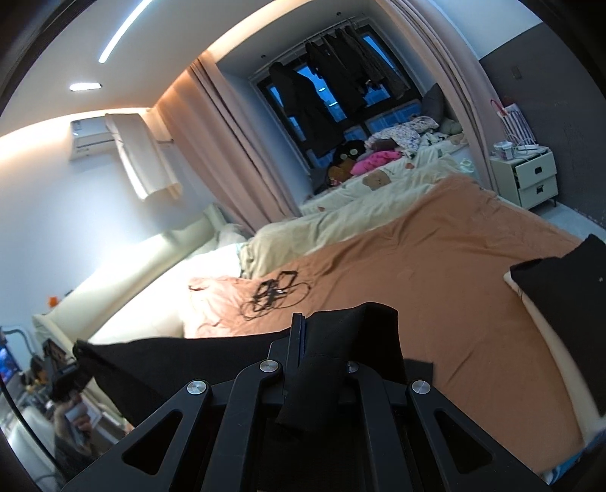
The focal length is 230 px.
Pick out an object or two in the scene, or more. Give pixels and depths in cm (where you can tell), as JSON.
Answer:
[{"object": "black cloth", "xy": [341, 341], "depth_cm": 9.4}, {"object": "window", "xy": [363, 125]}]

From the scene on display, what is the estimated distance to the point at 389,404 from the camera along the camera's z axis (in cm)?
6.1

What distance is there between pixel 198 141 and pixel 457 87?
83.60 inches

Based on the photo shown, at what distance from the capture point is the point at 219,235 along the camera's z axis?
192.2 cm

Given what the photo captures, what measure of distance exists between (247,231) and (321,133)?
110.6 cm

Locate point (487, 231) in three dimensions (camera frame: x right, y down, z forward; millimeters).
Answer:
(598, -97, 596)

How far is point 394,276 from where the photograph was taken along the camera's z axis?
74.3 centimetres

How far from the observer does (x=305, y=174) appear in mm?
2408

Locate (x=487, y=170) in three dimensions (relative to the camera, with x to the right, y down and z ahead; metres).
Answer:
(1.299, -0.650, 1.203)

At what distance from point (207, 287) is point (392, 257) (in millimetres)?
1080

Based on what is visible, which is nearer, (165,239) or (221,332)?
(221,332)

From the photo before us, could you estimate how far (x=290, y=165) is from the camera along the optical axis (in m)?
2.119

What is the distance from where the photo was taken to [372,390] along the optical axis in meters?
0.069

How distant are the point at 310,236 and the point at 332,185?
3.053 feet

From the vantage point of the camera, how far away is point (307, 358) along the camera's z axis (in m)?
0.085

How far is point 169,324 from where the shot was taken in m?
1.200

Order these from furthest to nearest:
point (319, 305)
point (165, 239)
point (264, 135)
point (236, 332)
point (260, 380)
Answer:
point (264, 135) > point (165, 239) > point (236, 332) > point (319, 305) > point (260, 380)

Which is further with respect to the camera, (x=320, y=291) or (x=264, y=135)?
(x=264, y=135)
